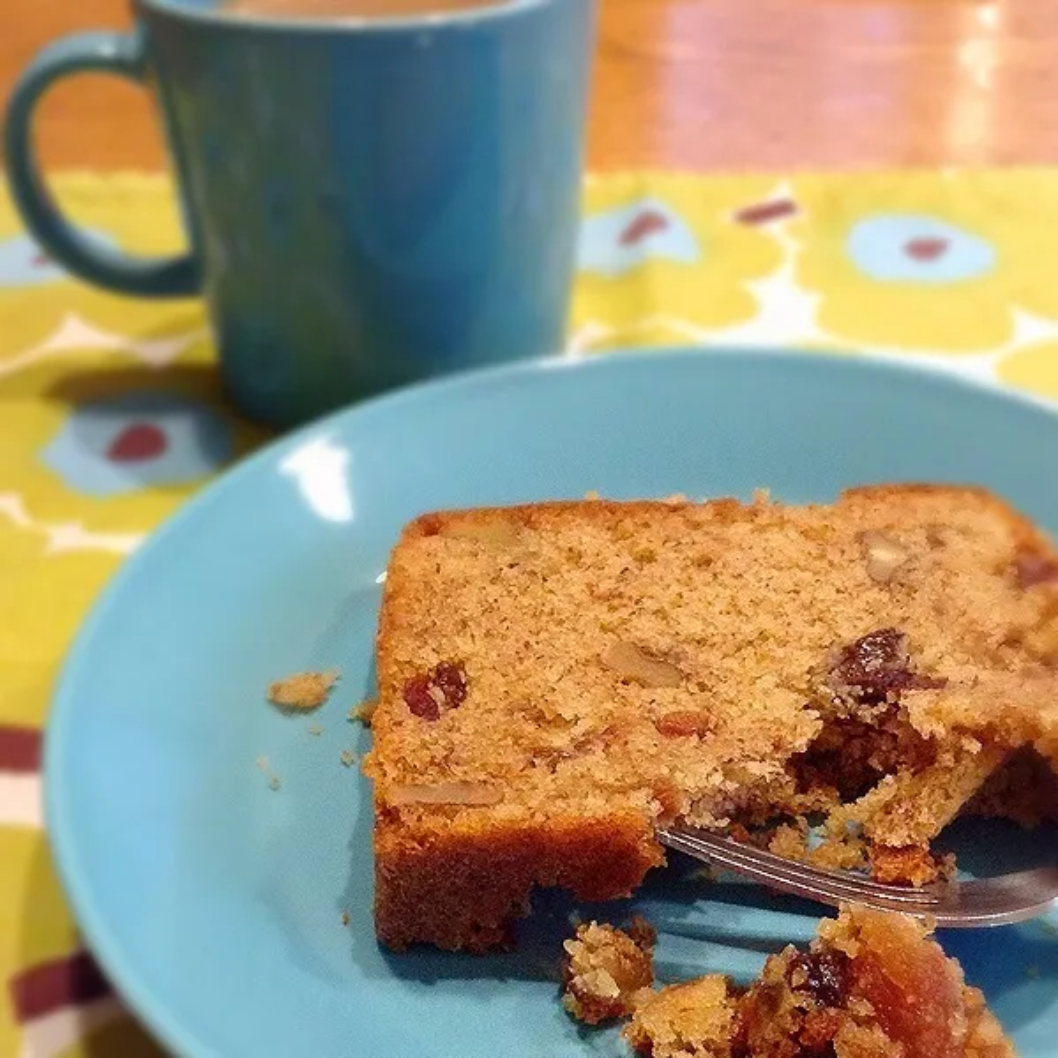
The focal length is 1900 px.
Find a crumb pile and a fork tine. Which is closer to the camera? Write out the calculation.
Crumb pile: pixel (302, 689), depth: about 29.8 cm
Fork tine: pixel (799, 873), depth: about 26.8 cm
Depths: 26.8 < 29.8
Closer to the camera: fork tine
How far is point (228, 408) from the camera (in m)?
0.393
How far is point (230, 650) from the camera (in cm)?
30.4
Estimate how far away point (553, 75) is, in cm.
34.3
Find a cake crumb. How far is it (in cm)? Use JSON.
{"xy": [608, 970], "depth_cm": 25.6}
